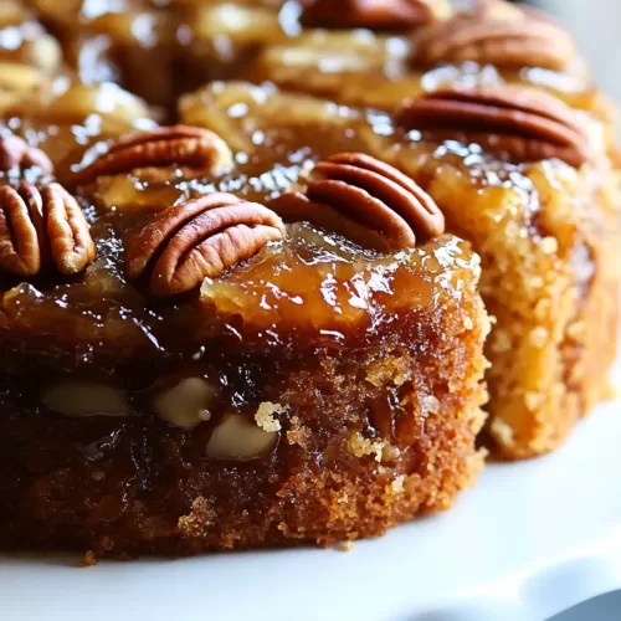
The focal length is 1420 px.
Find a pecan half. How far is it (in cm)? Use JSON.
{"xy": [501, 123], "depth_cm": 23.3}
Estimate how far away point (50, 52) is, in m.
0.28
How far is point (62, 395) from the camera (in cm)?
19.7
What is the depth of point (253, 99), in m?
0.25
